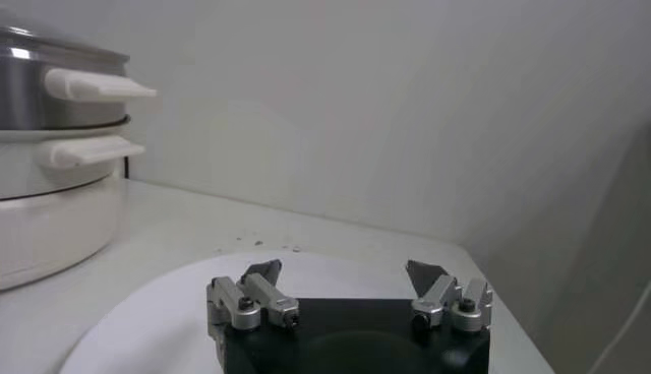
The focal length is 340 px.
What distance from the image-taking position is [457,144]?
0.567 m

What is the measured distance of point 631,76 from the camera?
1.676ft

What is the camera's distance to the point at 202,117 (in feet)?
1.985

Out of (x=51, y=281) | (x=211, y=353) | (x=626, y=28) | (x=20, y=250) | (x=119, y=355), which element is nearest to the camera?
(x=119, y=355)

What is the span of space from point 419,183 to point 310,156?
0.649 feet

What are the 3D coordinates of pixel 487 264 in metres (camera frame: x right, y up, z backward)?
(0.293, -0.136, -0.621)

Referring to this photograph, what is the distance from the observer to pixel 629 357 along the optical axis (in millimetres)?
568

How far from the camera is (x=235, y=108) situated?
594 mm

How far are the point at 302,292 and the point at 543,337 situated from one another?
1.865ft

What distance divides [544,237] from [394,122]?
1.109ft

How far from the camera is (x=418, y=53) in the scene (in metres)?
0.537

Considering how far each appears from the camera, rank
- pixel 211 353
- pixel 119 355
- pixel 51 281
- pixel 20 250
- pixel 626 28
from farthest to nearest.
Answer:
pixel 626 28, pixel 51 281, pixel 20 250, pixel 211 353, pixel 119 355

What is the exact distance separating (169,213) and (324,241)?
24.4 cm

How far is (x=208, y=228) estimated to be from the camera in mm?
491

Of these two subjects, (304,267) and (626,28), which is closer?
(304,267)

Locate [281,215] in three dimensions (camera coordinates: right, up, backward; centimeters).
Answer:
(-8.5, -4.4, -59.7)

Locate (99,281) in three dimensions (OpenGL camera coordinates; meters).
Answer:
(-0.226, -0.089, -0.329)

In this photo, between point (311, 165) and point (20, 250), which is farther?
point (311, 165)

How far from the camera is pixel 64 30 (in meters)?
0.593

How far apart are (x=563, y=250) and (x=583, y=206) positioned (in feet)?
0.279

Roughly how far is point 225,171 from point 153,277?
1.011 ft

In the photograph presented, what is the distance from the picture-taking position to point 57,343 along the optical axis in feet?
0.816
